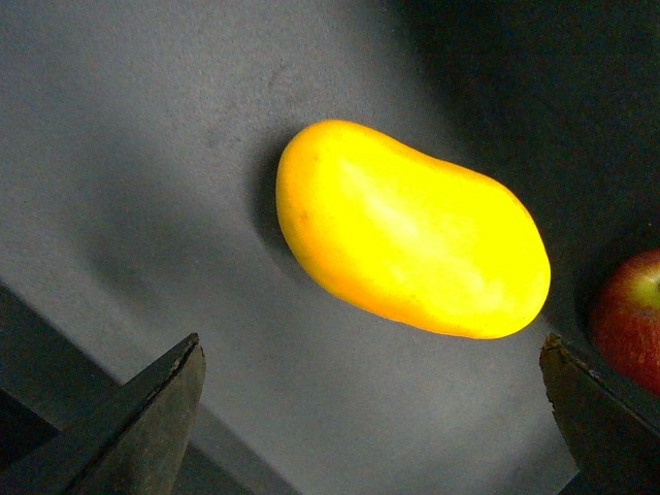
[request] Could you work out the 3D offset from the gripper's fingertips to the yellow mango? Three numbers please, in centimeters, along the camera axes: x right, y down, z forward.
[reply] (1.8, -2.6, 1.9)
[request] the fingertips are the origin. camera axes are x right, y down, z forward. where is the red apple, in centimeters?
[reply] (12.7, 0.6, 8.7)
